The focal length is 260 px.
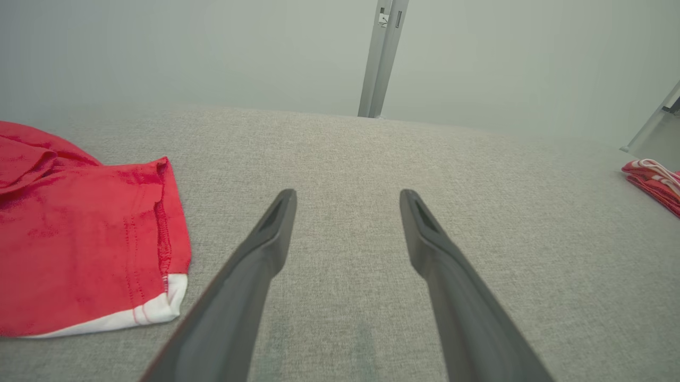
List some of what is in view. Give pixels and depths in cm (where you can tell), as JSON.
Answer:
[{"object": "grey metal post", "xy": [380, 58], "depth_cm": 63.9}, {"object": "jersey", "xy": [654, 178]}, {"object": "red garment", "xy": [68, 228], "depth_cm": 16.2}]

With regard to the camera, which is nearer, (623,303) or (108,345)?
(108,345)

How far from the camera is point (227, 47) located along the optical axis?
580 mm

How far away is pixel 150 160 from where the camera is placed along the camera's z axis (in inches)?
9.41

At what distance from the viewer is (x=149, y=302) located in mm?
137

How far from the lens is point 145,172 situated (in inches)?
8.26

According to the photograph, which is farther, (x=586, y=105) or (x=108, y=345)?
(x=586, y=105)

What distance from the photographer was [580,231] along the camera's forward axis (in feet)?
0.79

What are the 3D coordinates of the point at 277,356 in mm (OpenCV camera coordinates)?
(-33, 92, 135)

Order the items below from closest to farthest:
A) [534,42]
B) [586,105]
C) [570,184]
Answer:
[570,184], [534,42], [586,105]

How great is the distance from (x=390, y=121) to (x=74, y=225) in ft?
1.23

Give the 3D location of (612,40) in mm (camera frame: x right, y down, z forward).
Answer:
(737, -383, 654)

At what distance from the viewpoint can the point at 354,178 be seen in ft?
0.83

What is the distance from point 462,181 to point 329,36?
48.1 cm

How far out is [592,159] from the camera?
1.304 feet

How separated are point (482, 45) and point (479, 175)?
1.725ft

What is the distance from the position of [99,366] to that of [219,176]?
0.15 metres

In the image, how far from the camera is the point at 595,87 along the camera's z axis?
0.74 meters
